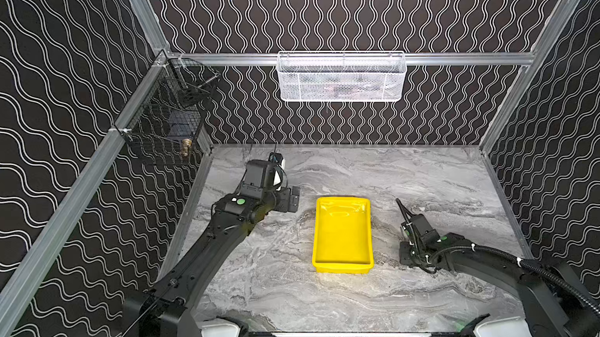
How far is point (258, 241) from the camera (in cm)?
96.2
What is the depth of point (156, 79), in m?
0.855
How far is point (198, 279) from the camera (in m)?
0.452
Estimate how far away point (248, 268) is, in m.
0.905
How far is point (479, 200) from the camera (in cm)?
106.0
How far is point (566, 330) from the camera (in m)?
0.431
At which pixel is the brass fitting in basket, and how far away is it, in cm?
(186, 142), 82.9 cm
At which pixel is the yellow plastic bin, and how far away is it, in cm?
(343, 243), 93.0 cm
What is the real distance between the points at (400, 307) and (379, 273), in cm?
11.2
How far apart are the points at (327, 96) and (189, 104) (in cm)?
44.8
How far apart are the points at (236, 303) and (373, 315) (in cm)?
39.2
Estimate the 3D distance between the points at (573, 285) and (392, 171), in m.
0.737
